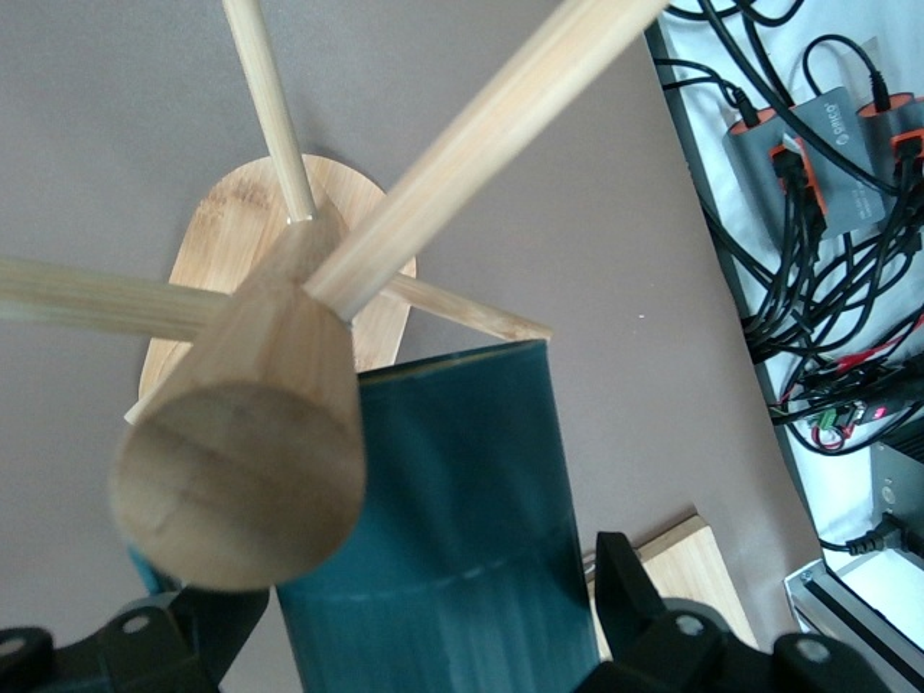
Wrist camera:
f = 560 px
### The dark teal cup at x=454, y=591 closer than 8cm to the fingertips?
Yes.

